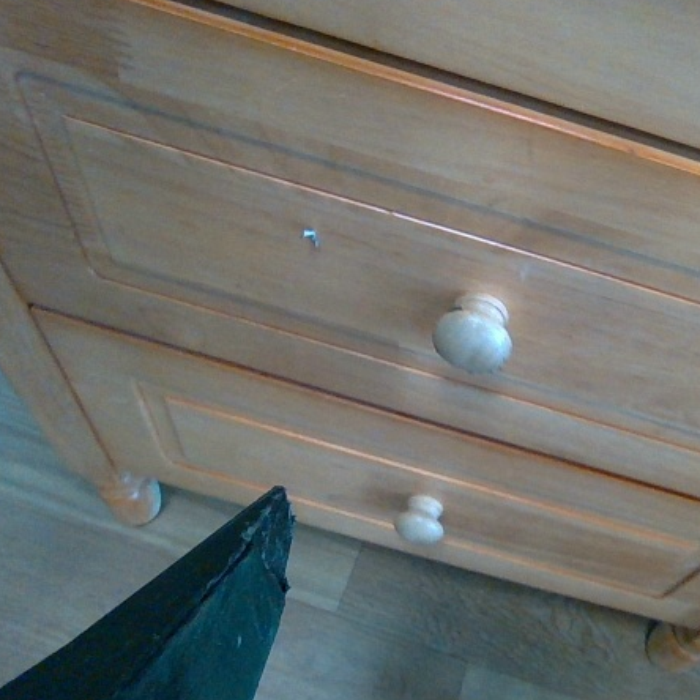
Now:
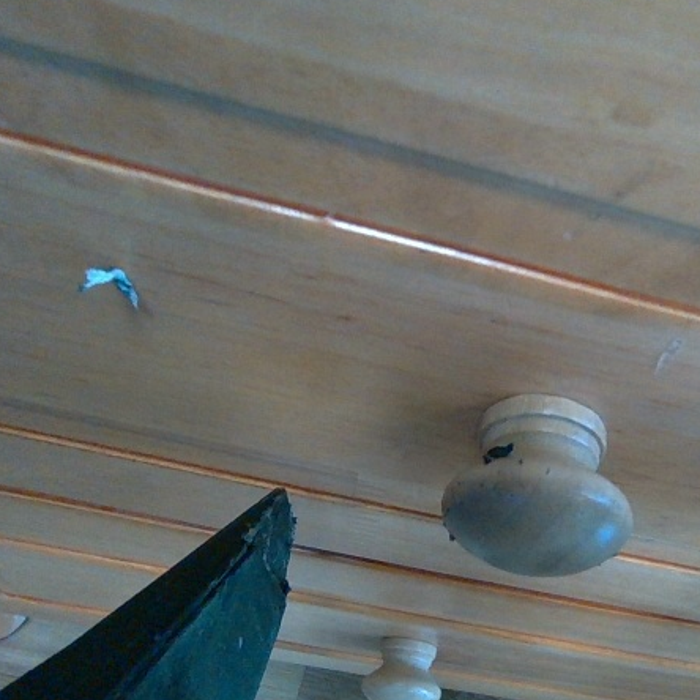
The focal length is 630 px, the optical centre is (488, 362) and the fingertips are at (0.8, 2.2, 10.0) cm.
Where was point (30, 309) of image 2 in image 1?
[269, 249]
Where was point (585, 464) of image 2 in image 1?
[493, 318]
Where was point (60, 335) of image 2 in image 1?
[279, 261]
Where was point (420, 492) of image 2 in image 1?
[428, 356]
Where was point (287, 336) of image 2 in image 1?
[374, 262]
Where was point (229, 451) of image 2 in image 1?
[339, 329]
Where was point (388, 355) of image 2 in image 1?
[414, 272]
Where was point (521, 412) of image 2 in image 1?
[468, 297]
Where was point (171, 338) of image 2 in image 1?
[326, 263]
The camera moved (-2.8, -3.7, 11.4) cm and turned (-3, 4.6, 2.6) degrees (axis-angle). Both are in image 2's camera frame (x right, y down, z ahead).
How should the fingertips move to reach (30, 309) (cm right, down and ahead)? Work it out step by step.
In image 1: (269, 249)
Lens distortion: small
Corrected for the turn = (269, 249) rotated by (3, -4.6, -2.6) degrees = (202, 222)
Parallax in x = 202 - 30 = 172 px
Pixels from centre = 202 - 488 = -286 px
Depth = (focal length · move right - pixels from centre · move ahead) / parallax = (630 · (-2.8) - (-286) · 11.4) / 172 = (-1764 - (-3260.4)) / 172 = 1496.4 / 172 = 8.7 cm
Right of the camera = (x - centre x) · depth / focal length = (30 - 488) · 8.7 / 630 = -6.3 cm
Down from the camera = (y - centre y) · depth / focal length = (309 - 362) · 8.7 / 630 = -0.7 cm
Offset = (right, down, depth) - fingertips = (-6.3, -0.7, 8.7) - (0.8, 2.2, 10.0) = (-7.1, -2.9, -1.3) cm
Would the fingertips close on that exact spot? no
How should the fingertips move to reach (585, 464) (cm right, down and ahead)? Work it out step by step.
In image 1: (493, 318)
Lens distortion: small
Corrected for the turn = (493, 318) rotated by (3, -4.6, -2.6) degrees = (439, 285)
Parallax in y = 285 - 464 = -179 px
Pixels from centre = 285 - 362 = -77 px
Depth = (focal length · move down - pixels from centre · move ahead) / parallax = (630 · (-3.7) - (-77) · 11.4) / (-179) = (-2331 - (-877.8)) / (-179) = -1453.2 / (-179) = 8.1 cm
Right of the camera = (x - centre x) · depth / focal length = (585 - 488) · 8.1 / 630 = 1.2 cm
Down from the camera = (y - centre y) · depth / focal length = (464 - 362) · 8.1 / 630 = 1.3 cm
Offset = (right, down, depth) - fingertips = (1.2, 1.3, 8.1) - (0.8, 2.2, 10.0) = (0.4, -0.9, -1.9) cm
Would the fingertips close on that exact spot? maybe
